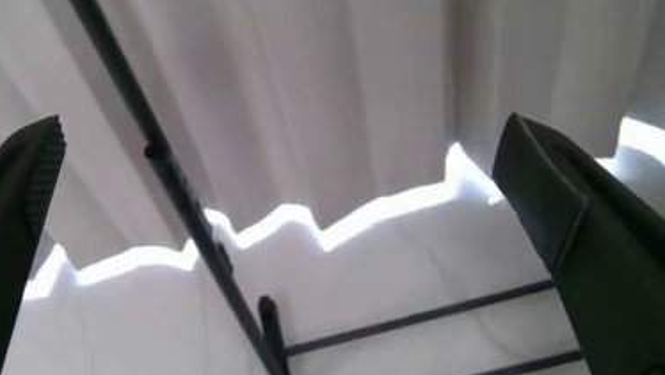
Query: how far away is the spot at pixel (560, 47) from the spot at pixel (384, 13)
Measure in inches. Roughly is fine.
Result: 14 in
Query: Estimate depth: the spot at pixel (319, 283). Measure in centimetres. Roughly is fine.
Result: 123 cm
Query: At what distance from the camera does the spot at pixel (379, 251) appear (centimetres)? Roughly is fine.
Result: 126 cm
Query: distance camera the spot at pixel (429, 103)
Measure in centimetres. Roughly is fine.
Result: 121 cm
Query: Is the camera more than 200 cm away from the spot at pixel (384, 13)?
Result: no
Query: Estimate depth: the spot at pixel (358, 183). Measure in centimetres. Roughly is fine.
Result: 131 cm
